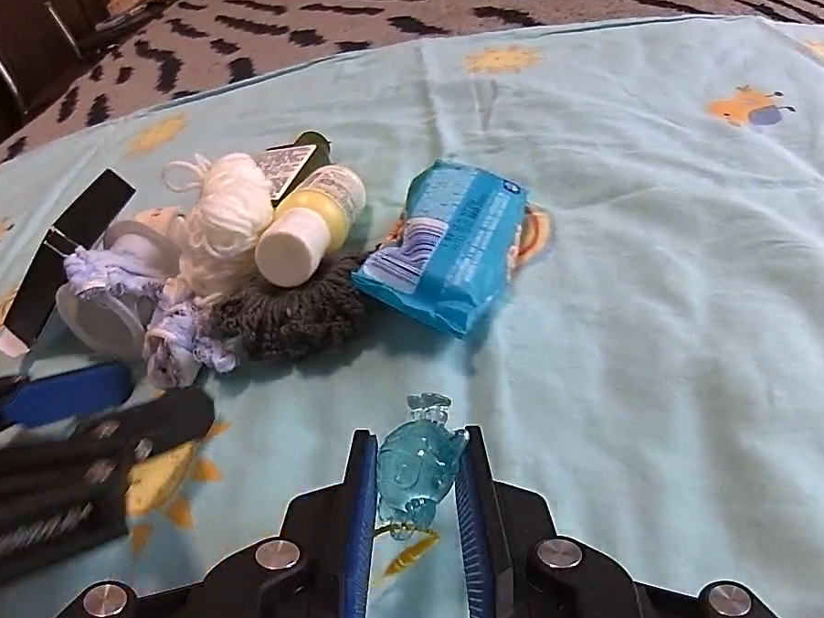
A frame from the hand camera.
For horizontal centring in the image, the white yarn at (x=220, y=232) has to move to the right.
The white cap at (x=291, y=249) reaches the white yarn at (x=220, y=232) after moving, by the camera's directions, 0.03 m to the left, 0.01 m up and 0.01 m forward.
